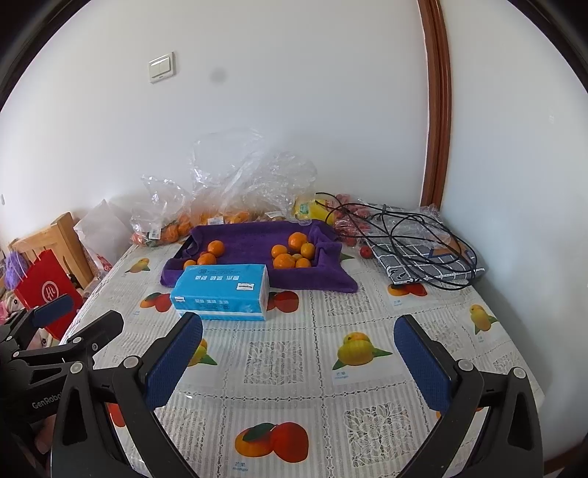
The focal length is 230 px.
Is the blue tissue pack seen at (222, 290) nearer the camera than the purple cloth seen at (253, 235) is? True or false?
true
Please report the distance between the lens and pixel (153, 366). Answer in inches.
About 2.5in.
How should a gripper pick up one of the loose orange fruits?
Close gently around its middle with just enough force to hold it, so it isn't bruised or sent rolling.
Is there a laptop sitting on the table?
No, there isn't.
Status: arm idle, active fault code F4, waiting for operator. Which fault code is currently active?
F4
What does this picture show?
A wide-angle view of a table with a fruit-patterned cover, holding orange fruits on a purple cloth, a blue and white box, clear plastic bags and a tangle of black cable, with black gripper parts in the foreground.
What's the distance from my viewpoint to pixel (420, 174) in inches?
25.1in.
